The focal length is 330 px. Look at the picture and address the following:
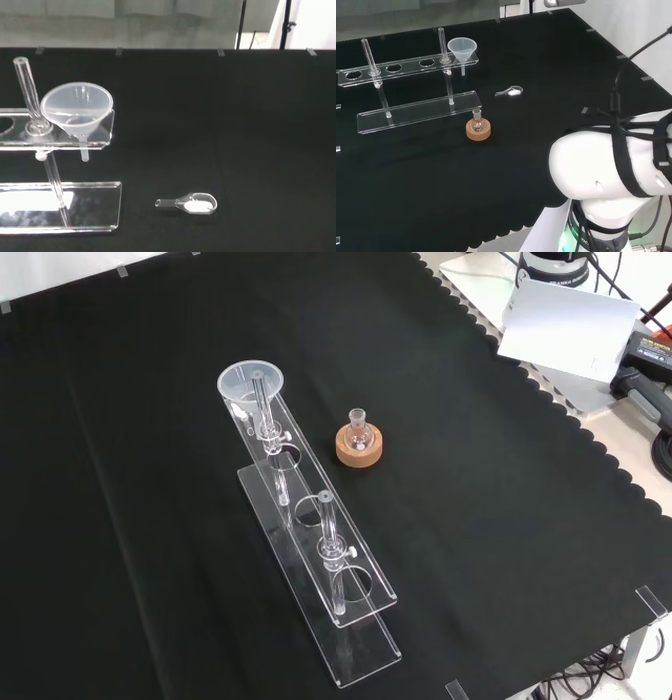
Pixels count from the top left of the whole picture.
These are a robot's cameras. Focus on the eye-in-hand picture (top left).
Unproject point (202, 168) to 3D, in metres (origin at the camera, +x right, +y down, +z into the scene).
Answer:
(0.067, 0.084, 0.649)

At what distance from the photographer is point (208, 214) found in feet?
1.871

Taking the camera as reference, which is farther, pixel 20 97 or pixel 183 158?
pixel 20 97

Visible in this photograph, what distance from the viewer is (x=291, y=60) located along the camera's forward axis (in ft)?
3.232

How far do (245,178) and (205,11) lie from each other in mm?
766

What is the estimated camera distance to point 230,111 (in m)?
0.791

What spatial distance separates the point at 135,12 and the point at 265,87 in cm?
55.9

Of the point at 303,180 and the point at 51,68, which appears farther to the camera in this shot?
the point at 51,68

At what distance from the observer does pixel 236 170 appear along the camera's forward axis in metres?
0.651

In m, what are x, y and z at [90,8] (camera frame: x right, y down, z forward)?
(-0.262, -0.399, 1.140)

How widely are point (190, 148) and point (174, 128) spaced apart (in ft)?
0.227

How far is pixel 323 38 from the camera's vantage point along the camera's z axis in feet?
4.322

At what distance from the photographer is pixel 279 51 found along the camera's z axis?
1.030m

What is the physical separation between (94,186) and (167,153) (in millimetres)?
161

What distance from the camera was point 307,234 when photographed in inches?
21.66

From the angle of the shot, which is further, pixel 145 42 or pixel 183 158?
pixel 145 42

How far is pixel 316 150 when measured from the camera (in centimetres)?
70.1
